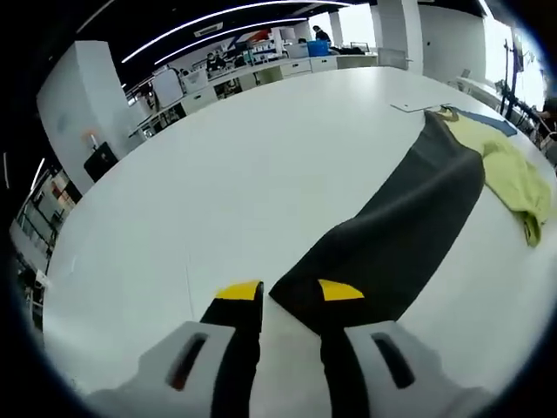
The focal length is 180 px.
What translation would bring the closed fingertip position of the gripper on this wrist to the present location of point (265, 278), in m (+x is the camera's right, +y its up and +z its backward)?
(-0.014, -0.008, -0.014)

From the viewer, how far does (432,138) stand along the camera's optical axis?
21.3 centimetres

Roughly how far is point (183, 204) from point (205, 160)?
0.336ft

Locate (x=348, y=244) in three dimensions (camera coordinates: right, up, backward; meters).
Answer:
(0.049, -0.031, -0.139)

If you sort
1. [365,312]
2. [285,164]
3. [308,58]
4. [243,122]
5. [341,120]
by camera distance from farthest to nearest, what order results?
1. [308,58]
2. [243,122]
3. [341,120]
4. [285,164]
5. [365,312]

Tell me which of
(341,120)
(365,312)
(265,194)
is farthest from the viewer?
(341,120)

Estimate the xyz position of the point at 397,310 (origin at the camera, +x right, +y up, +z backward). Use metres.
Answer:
(0.079, -0.075, -0.097)

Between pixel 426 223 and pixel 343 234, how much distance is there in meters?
0.083

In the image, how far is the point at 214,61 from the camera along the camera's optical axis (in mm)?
3579

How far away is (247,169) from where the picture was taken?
244 mm

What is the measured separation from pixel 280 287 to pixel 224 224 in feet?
0.306

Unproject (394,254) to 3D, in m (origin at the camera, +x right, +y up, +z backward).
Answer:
(0.087, -0.040, -0.126)

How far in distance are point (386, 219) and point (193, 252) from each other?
0.620 feet

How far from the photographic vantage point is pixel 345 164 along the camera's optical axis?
8.34 inches

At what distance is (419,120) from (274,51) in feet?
18.332

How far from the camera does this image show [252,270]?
0.145m

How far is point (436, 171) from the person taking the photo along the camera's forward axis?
0.547 ft

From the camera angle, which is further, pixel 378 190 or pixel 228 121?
pixel 228 121

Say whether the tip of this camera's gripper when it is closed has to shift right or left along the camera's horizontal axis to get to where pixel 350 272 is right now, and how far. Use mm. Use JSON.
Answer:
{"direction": "right", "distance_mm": 51}

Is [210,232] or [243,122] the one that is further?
[243,122]

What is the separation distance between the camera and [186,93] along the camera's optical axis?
146.8 cm

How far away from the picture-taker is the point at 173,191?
0.834 ft

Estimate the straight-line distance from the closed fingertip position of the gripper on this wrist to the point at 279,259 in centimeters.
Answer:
2.4

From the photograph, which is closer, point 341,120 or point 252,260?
point 252,260

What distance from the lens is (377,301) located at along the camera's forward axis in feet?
0.349

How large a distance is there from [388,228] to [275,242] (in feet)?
0.329

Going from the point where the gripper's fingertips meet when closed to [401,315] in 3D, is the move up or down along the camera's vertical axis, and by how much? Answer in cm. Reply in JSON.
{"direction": "down", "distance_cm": 2.8}
